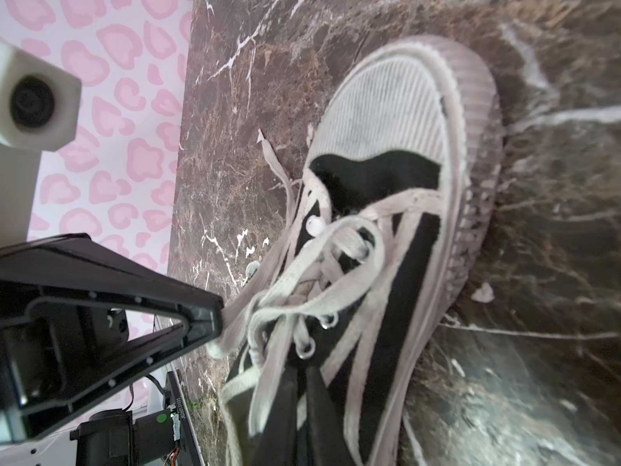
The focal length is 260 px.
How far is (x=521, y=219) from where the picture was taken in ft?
0.335

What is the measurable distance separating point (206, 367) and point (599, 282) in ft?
1.315

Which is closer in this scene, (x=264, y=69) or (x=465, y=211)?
(x=465, y=211)

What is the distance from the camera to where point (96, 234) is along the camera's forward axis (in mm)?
567

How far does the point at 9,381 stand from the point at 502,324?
0.602ft

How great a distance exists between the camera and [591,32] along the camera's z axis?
91mm

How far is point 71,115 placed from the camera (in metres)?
0.108

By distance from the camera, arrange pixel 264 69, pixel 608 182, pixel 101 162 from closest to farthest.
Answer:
pixel 608 182 → pixel 264 69 → pixel 101 162

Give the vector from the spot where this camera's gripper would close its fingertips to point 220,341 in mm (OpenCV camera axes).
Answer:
(-35, -6, 20)

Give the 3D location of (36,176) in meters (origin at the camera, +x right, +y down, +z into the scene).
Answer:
(-0.127, -0.025, 0.116)

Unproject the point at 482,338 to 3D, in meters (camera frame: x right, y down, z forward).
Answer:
(0.071, 0.041, 0.110)

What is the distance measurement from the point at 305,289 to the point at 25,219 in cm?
13.5

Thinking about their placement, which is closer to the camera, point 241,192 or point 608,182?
point 608,182

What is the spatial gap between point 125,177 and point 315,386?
2.189 feet

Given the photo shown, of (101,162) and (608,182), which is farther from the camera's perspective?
(101,162)

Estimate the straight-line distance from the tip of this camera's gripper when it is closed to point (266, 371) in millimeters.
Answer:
16

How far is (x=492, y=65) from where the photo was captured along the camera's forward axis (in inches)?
4.40

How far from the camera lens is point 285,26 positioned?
0.238 metres

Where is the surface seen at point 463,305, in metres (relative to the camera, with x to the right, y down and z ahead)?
(0.066, 0.029, 0.116)

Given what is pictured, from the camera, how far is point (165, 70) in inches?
22.27

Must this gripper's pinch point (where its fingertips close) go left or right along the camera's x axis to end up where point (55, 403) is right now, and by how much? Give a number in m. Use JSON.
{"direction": "left", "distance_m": 0.092}

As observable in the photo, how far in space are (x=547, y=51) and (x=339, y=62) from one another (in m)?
0.118

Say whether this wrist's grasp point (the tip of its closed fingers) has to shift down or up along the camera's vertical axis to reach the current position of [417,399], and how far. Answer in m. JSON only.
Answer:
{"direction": "down", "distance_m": 0.026}

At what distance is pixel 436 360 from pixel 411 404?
27 mm

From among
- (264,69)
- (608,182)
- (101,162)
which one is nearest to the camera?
(608,182)

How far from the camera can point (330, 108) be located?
130 mm

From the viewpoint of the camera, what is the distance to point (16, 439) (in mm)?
92
